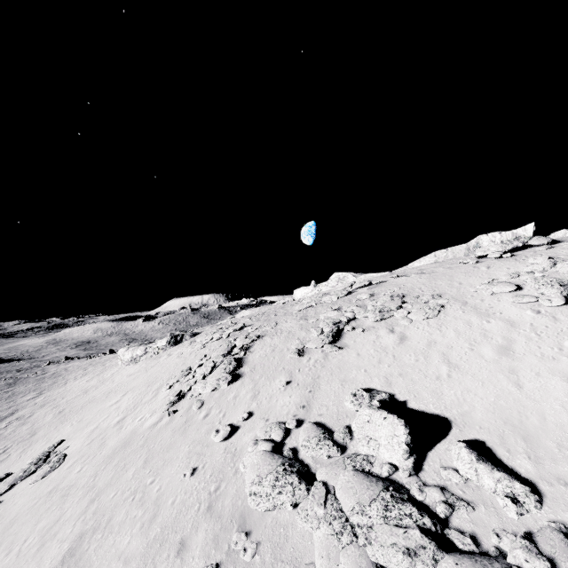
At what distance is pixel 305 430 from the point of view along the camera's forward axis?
456 inches

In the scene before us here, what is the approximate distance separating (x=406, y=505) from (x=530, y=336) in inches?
385

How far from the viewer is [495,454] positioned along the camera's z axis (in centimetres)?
876

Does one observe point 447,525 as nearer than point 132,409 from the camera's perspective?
Yes

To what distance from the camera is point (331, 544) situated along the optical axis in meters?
7.59

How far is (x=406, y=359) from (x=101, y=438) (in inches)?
749

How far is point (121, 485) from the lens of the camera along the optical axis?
1280cm

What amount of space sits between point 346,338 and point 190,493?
448 inches

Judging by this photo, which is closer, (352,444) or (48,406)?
(352,444)

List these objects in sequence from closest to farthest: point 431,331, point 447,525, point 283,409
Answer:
point 447,525, point 283,409, point 431,331

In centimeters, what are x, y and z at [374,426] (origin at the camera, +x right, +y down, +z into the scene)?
(328, 513, 1023)

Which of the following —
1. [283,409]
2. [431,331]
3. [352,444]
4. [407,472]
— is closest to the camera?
[407,472]

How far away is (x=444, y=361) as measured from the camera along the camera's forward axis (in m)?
13.1

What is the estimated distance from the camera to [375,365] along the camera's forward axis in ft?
47.5

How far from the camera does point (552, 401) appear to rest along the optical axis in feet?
31.8

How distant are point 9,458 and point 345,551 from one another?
83.7 feet

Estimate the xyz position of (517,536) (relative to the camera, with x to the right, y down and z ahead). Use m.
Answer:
(5.47, 5.91, 6.65)

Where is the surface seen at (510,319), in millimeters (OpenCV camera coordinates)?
(11334, 1752, 14195)

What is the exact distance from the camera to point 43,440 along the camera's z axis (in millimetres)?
21406

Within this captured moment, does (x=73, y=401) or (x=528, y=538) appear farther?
(x=73, y=401)

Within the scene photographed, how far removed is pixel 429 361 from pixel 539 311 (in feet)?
20.1

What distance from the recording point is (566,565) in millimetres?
5965

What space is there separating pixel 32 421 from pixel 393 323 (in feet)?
110
